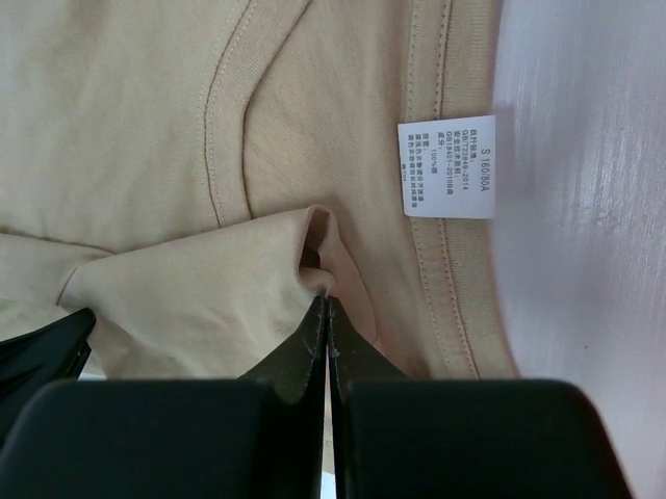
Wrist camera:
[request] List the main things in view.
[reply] Beige garment, white printed label, black gripper, pale surface
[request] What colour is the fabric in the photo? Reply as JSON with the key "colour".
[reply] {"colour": "beige"}
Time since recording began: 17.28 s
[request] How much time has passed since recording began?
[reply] 17.28 s
[request] The white neck label at 445,166: how wide? Report lengths in meters. A rough figure will do.
[reply] About 0.03 m
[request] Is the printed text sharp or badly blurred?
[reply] Fairly sharp
